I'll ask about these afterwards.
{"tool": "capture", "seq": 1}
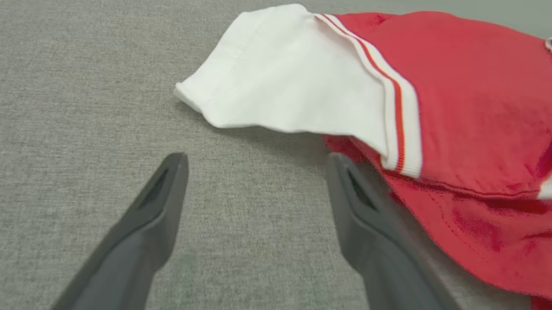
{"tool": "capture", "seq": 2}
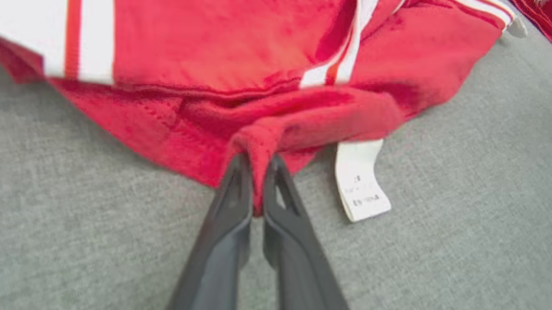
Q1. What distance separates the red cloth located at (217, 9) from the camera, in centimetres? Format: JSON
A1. {"estimate_cm": 12.2}

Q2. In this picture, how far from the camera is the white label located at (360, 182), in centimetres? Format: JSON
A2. {"estimate_cm": 13.7}

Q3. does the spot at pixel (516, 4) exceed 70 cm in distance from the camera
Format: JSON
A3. {"estimate": false}

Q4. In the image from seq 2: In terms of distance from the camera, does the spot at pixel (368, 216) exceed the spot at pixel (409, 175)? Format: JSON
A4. {"estimate": false}

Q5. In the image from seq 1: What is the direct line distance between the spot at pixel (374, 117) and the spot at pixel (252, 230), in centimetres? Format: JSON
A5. {"estimate_cm": 7.8}

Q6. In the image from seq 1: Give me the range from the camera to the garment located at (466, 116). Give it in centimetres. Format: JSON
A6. {"estimate_cm": 18.0}

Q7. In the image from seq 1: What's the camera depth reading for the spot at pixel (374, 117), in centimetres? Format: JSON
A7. {"estimate_cm": 16.7}

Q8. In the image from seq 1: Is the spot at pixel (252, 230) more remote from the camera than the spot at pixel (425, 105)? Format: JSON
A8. {"estimate": false}

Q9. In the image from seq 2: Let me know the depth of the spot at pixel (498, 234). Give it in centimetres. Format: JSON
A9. {"estimate_cm": 16.6}

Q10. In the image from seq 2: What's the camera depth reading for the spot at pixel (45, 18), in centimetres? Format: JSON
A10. {"estimate_cm": 8.9}

